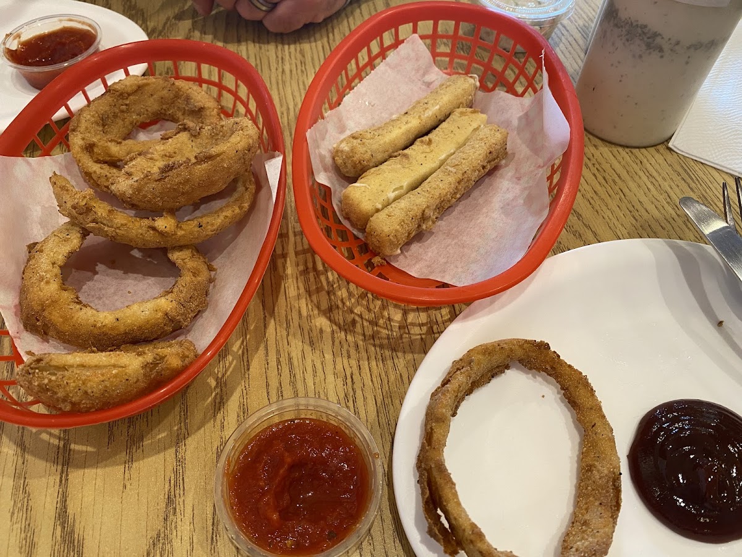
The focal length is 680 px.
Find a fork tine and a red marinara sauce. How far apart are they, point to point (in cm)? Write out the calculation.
Fork tine: at (728, 207), depth ≈ 38.9 cm
Red marinara sauce: at (52, 47), depth ≈ 47.0 cm
Difference across the image ≈ 44.2 cm
Depth difference = 47.0 − 38.9 = 8.1 cm
Total distance = √(difference across the image² + depth difference²) = √(44.2² + 8.1²) = 44.9 cm
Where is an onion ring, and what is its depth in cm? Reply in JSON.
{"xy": [151, 226], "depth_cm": 34.6}
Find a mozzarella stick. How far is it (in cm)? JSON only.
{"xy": [435, 192], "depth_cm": 38.2}
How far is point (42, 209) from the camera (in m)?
0.38
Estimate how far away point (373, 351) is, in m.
0.36
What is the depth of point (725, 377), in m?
0.34
